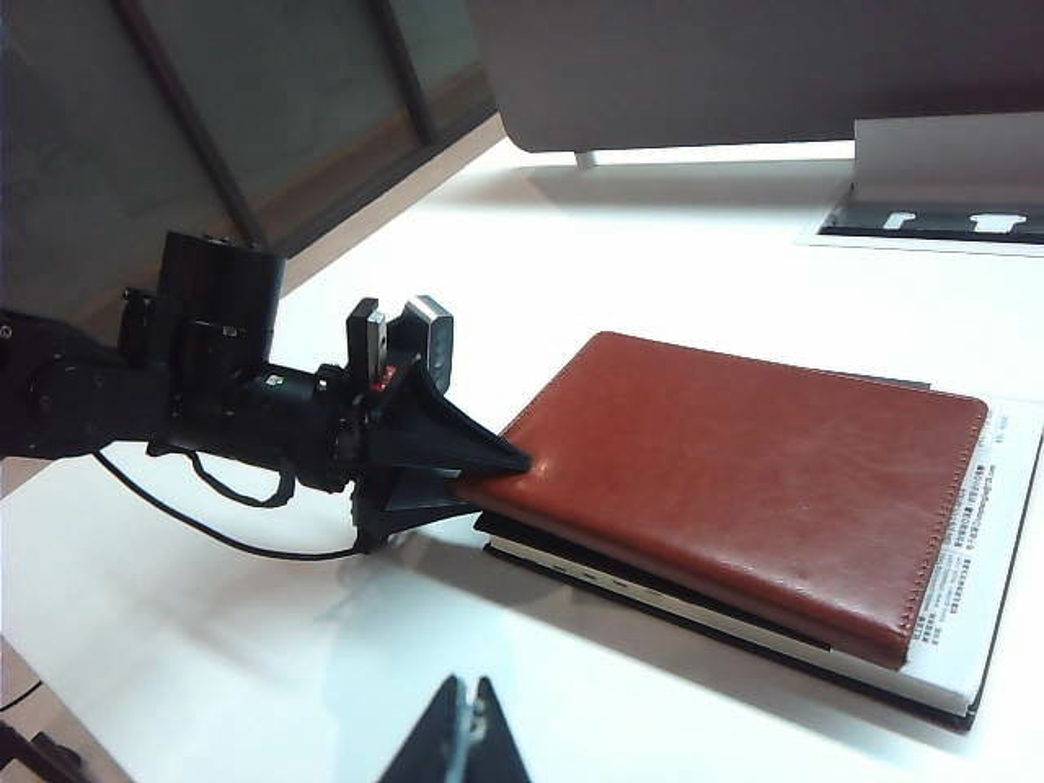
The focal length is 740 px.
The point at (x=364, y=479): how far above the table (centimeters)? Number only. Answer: 6.7
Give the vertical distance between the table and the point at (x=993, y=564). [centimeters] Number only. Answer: 2.4
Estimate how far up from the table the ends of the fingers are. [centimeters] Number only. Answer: 22.5
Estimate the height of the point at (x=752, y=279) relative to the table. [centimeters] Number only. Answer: 0.0
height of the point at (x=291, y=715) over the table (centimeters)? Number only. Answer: 0.0
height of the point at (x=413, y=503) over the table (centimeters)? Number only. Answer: 5.3
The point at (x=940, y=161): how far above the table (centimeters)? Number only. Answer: 2.0
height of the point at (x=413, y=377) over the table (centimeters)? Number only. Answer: 10.5
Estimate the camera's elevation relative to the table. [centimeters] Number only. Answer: 30.6
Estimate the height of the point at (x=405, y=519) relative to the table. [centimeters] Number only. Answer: 4.5
